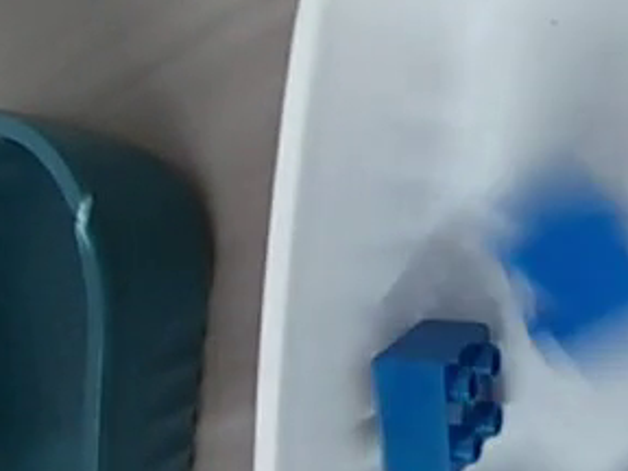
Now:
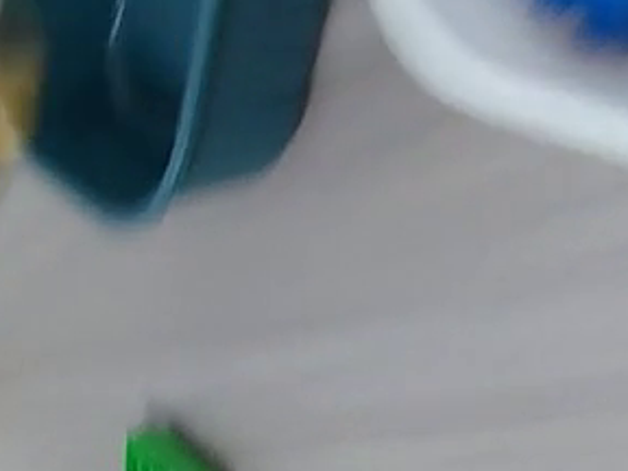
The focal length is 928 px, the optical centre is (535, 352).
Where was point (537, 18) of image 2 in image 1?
out of view
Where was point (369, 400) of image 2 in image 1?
out of view
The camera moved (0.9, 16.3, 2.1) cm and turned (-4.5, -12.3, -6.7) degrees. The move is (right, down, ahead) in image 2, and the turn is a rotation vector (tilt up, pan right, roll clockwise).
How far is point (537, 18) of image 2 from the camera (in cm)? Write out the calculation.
Match in image 1: out of view, so can't triangulate
Depth ≈ 22.7 cm
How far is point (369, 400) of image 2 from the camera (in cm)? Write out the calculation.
Match in image 1: out of view, so can't triangulate
Depth ≈ 33.7 cm
